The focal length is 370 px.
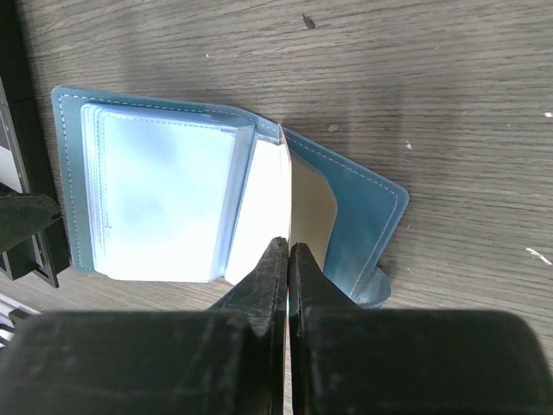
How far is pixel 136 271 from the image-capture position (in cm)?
19.9

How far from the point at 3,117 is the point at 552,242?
31.1 centimetres

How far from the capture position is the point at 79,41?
0.703 feet

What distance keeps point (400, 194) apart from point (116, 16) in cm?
16.6

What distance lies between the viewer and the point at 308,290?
3.65 inches

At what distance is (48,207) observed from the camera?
18.2 cm

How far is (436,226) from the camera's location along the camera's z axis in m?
0.145

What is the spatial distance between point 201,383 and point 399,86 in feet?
0.418

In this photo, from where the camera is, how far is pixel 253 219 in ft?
0.619

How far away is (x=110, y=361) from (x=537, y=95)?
13.3cm

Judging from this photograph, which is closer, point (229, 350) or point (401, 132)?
point (229, 350)

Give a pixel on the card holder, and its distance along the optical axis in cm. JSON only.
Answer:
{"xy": [362, 208], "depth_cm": 15.6}

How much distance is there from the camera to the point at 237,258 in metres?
0.205

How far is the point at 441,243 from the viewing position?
147 millimetres

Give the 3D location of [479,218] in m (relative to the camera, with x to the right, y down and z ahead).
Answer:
(0.076, 0.004, 0.135)

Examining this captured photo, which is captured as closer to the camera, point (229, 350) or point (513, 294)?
point (229, 350)

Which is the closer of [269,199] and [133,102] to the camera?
[133,102]

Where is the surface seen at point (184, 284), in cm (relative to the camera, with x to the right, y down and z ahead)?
(-6.3, 5.3, 26.1)
